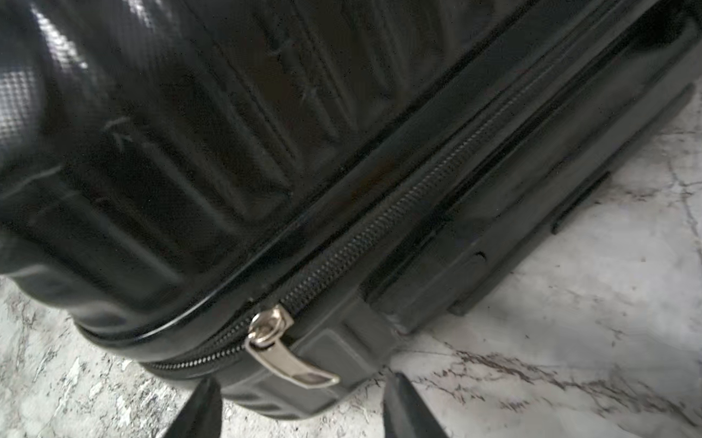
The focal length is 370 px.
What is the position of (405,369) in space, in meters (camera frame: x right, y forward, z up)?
(0.028, 0.214, -0.076)

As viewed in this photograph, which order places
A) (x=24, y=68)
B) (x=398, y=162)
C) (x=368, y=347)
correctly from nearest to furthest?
1. (x=24, y=68)
2. (x=398, y=162)
3. (x=368, y=347)

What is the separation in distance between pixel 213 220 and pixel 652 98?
7.48 inches

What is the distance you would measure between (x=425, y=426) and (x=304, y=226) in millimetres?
59

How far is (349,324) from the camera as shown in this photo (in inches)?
5.91

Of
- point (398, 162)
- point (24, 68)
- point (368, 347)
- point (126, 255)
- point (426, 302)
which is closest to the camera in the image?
point (24, 68)

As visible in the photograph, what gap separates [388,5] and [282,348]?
0.349 feet

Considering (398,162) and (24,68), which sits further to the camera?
(398,162)

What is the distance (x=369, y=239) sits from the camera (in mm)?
125

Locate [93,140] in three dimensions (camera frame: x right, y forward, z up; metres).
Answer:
(-0.057, 0.073, 0.016)

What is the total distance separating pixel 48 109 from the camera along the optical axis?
67 millimetres

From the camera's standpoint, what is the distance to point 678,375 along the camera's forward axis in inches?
6.81

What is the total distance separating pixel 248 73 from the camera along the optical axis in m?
0.083

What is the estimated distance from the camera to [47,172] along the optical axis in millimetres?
71

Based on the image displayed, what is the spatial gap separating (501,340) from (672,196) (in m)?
0.112

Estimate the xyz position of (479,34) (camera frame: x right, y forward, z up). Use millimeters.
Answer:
(38, 112, 52)

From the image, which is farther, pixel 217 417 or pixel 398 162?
pixel 398 162

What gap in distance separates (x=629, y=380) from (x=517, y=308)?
0.048 metres

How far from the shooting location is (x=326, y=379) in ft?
0.525

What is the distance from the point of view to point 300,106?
9.4 centimetres

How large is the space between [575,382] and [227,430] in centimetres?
19.3

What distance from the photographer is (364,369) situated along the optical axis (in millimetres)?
178

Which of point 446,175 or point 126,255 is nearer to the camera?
point 126,255
